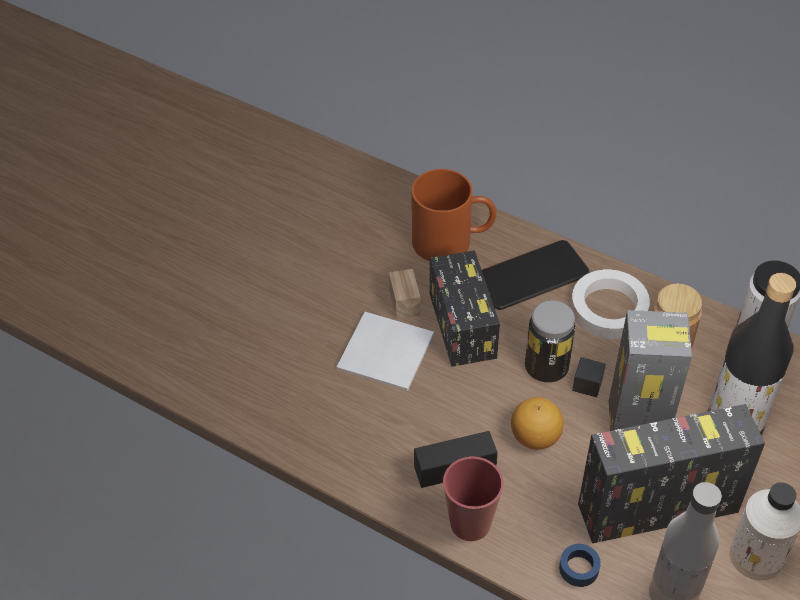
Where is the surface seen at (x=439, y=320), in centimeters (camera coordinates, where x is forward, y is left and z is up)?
(180.5, -5.6, -2.9)

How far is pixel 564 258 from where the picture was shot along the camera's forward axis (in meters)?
1.89

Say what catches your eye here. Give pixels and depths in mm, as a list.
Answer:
- block [588, 377]: 1714 mm
- mug [449, 224]: 1830 mm

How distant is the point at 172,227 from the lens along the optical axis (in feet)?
6.38

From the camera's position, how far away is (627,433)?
4.940ft

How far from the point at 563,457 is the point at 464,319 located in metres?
0.23

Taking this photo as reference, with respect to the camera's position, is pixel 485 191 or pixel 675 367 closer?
pixel 675 367

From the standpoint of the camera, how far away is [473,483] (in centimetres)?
159.3

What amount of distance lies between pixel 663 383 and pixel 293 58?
191.2 cm

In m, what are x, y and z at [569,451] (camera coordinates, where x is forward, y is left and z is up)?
(1.681, -0.223, -0.200)

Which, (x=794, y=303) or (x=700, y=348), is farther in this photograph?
(x=700, y=348)

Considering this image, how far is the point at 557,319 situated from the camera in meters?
1.68

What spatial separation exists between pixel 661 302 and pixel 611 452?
28.1 cm

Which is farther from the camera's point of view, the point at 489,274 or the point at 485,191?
the point at 485,191

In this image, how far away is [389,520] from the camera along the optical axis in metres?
1.62

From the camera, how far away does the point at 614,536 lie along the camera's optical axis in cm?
159.2

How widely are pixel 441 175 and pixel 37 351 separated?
3.836ft

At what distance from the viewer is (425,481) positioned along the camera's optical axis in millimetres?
1637
